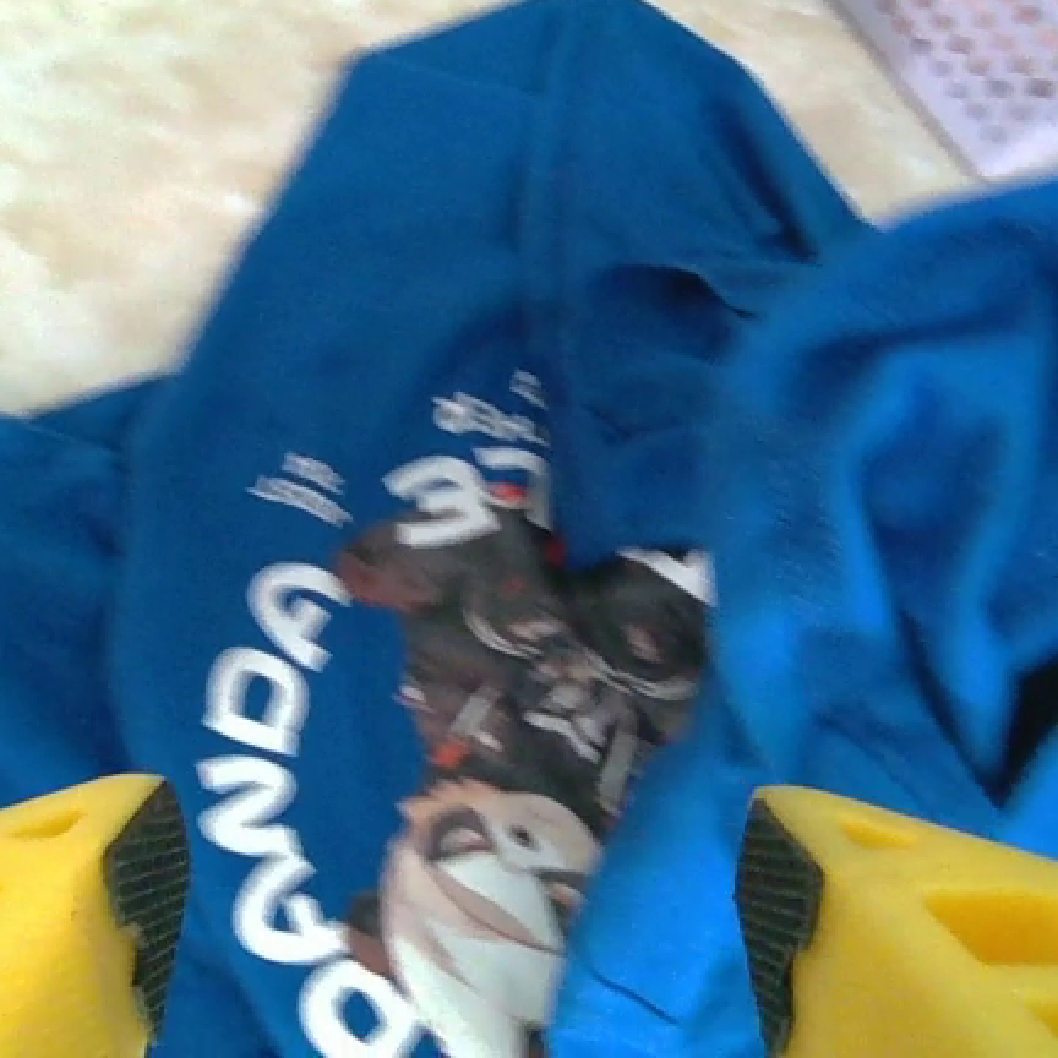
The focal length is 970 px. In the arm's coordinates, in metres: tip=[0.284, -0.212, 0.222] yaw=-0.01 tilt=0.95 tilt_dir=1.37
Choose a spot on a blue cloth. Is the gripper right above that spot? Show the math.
Blue cloth: at (554, 334)
Where the gripper would land: (277, 910)
Error right in the image ≈ 0.084 m
Error up in the image ≈ 0.197 m
Image right, in the arm's axes = (cos(yaw), sin(yaw)) = (cos(-0.01), sin(-0.01)) = (1.000, -0.010)
Image up, in the arm's axes = (-sin(yaw), cos(yaw)) = (0.010, 1.000)
Move = error right × image right + error up × image up = 0.084 × (1.000, -0.010) + 0.197 × (0.010, 1.000) = (0.086, 0.196) m
Goal = tip + move = (0.284, -0.212) + (0.086, 0.196) = (0.370, -0.016) m
Distance to move = √(0.086² + 0.196²) = 0.214 m
Lined up (within 0.02 m)? 0.214 ≥ 0.02, so no
